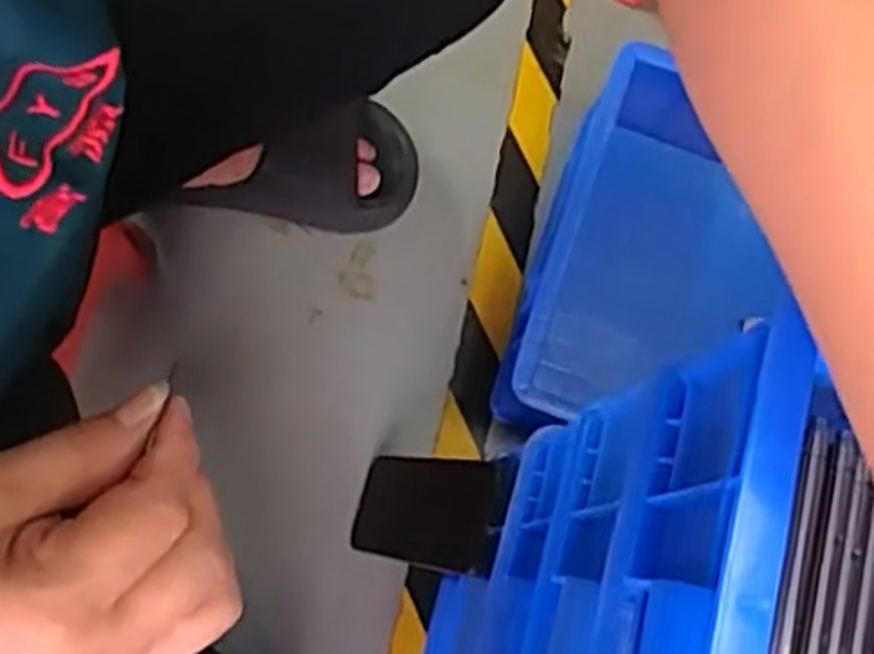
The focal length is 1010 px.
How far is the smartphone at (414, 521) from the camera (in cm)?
72.7
